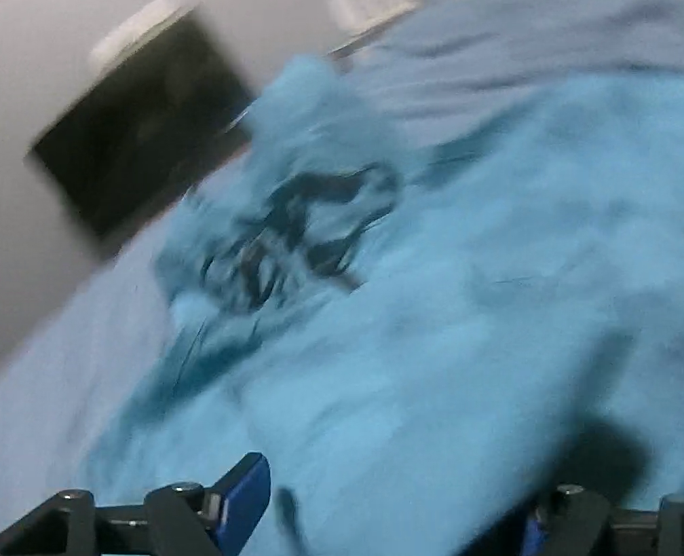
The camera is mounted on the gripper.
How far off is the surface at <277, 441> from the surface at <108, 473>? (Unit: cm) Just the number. 17.3
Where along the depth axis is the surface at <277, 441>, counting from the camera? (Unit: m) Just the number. 0.265
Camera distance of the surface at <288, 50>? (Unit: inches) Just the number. 73.2
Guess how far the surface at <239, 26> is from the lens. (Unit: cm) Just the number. 178.8
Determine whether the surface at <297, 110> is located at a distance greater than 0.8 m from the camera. no
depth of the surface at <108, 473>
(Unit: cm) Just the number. 33.8
